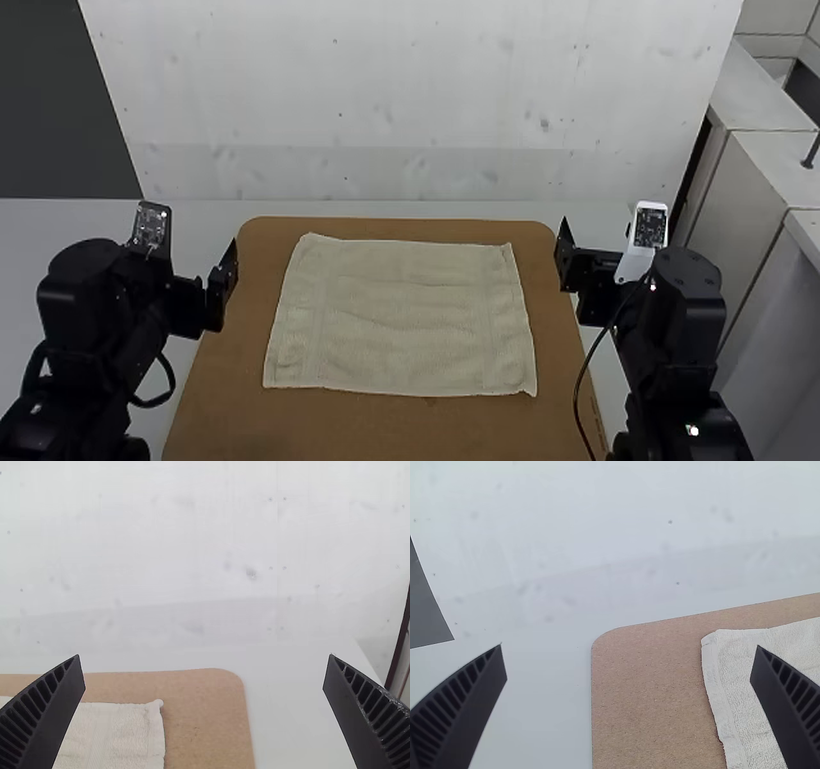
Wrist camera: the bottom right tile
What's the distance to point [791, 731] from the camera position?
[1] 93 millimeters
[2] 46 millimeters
1
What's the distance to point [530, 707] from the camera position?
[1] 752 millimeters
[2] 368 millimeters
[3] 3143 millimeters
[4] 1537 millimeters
2
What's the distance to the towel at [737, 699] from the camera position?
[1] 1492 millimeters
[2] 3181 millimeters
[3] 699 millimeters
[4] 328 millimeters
4
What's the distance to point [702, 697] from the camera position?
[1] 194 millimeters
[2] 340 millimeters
2
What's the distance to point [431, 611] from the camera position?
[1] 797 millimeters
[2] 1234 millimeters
1
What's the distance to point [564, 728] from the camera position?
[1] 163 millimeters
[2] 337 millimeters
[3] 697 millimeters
2
